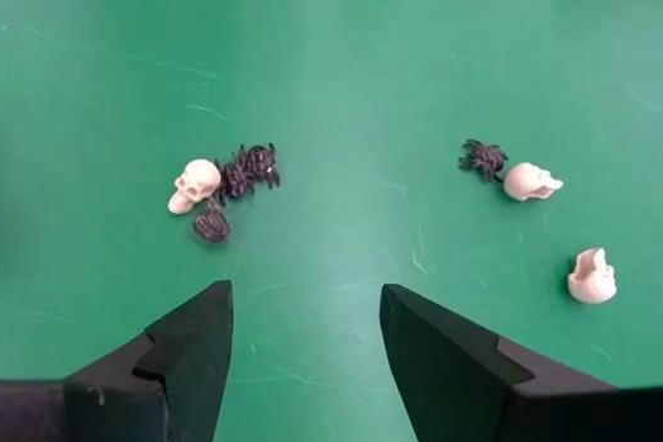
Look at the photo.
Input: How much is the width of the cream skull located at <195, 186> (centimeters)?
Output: 1.9cm
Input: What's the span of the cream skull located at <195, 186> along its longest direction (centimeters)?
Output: 3.7cm
